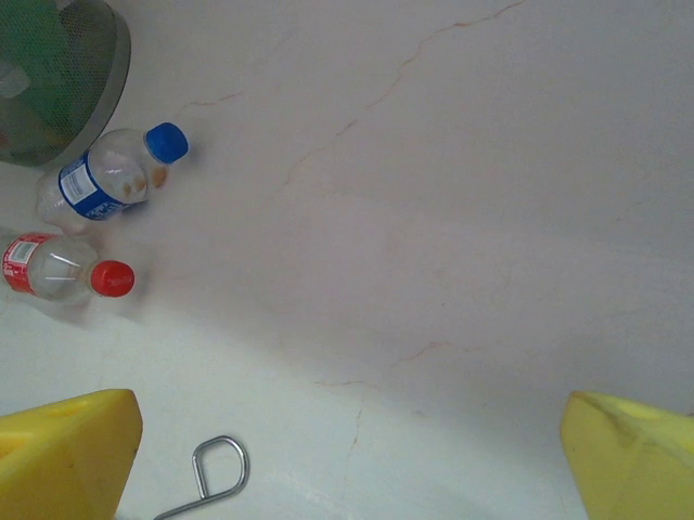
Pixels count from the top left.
Give me the range from the camera to the spot at (178, 373). Report lengths in inches.
13.3 inches

Could you estimate how far the spot at (120, 142) is from the camera? Report lengths in inches.
13.9 inches

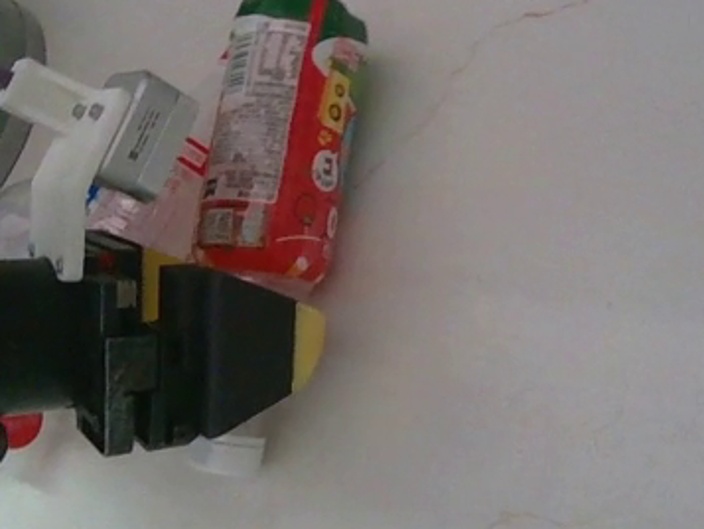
Give me the range from the camera to the spot at (608, 204). Report lengths in inches.
11.6 inches

Could you estimate how far the spot at (117, 405) is from the camera? Report lengths in inches.
9.9 inches

